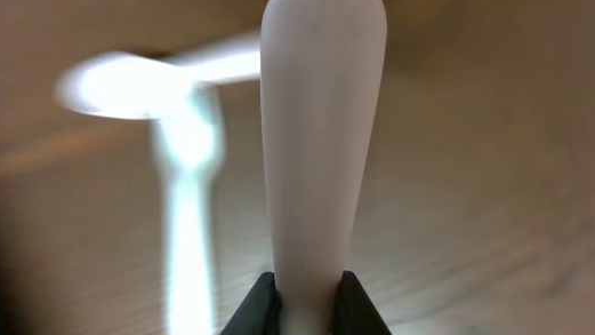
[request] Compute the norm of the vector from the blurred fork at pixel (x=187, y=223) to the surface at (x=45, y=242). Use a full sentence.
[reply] The straight-line distance between the blurred fork at pixel (x=187, y=223) and the surface at (x=45, y=242) is 9.3 centimeters.
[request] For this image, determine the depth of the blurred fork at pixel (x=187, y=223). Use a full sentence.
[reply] The blurred fork at pixel (x=187, y=223) sits 22.1 centimeters from the camera.
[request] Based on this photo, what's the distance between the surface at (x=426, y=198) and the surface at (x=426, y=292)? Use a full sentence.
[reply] The vector from the surface at (x=426, y=198) to the surface at (x=426, y=292) has a length of 5.7 centimeters.
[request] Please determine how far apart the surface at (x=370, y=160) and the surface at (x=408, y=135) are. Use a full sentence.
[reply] As the crow flies, the surface at (x=370, y=160) to the surface at (x=408, y=135) is 2.5 centimeters.
